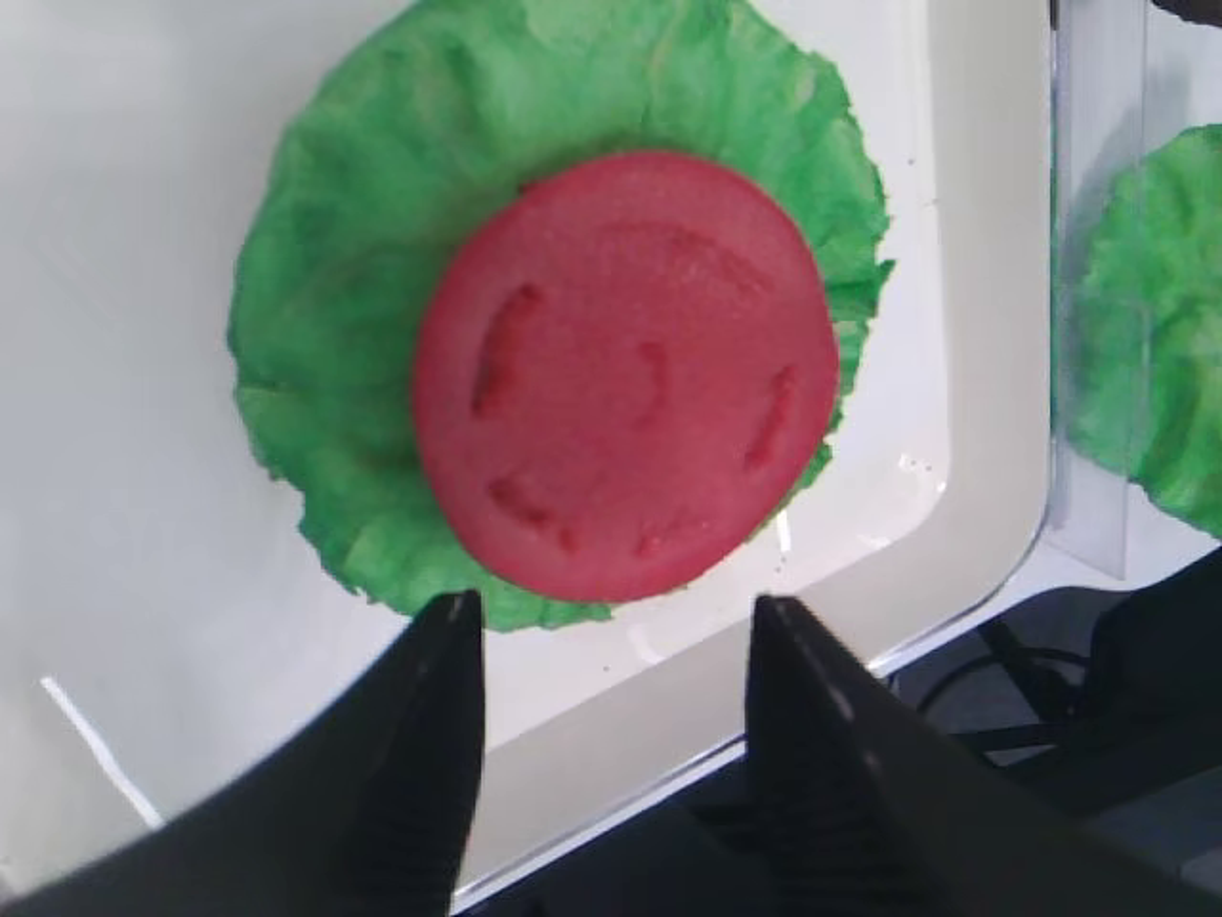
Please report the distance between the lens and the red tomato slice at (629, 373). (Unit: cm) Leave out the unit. 15.7
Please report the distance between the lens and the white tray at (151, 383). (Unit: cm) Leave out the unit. 15.7
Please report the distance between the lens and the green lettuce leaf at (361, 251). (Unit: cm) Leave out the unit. 14.3
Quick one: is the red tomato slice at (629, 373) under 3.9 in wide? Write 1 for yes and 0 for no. 1
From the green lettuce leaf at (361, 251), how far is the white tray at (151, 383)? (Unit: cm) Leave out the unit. 4.5
